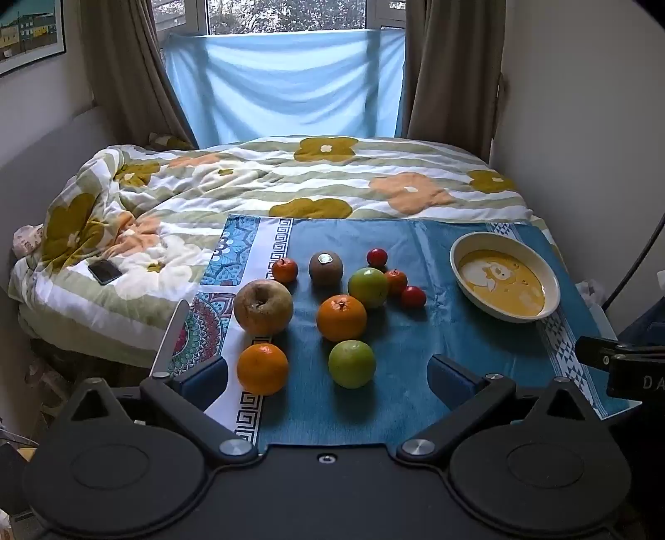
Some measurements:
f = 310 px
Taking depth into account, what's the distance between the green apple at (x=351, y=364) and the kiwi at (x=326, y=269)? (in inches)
about 6.3 inches
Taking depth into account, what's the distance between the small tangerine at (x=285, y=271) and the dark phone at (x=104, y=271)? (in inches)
about 27.3 inches
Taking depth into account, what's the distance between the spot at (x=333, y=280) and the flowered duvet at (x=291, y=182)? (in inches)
about 30.0 inches
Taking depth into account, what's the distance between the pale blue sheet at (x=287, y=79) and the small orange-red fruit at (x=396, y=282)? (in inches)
about 59.7 inches
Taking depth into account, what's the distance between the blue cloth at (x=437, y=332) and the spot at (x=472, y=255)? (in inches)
about 7.3 inches
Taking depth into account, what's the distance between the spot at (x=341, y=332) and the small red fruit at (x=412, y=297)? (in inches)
about 4.7 inches
